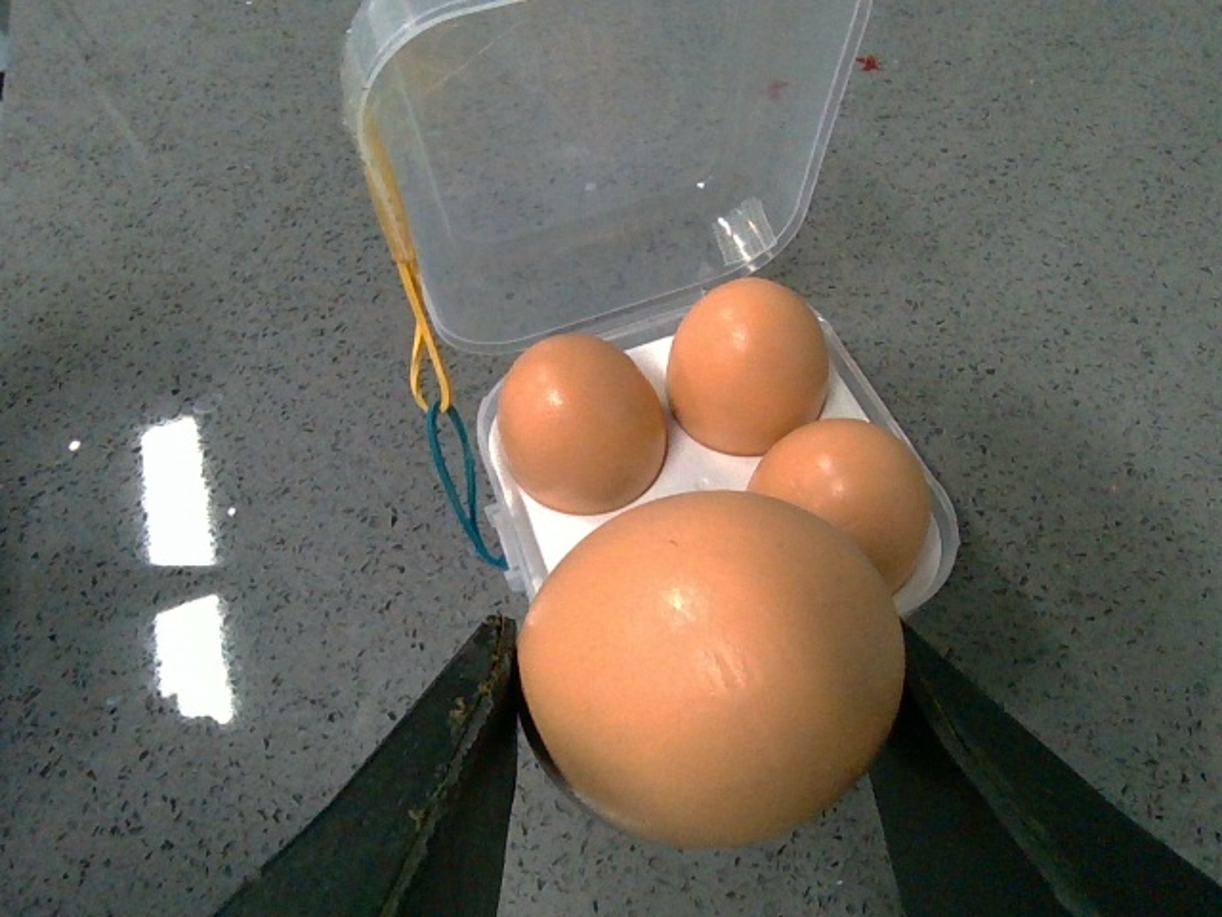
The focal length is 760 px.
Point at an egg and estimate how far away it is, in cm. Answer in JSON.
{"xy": [711, 669], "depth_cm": 7.3}
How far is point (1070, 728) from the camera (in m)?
0.18
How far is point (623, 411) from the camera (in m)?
0.18
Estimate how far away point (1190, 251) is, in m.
0.27
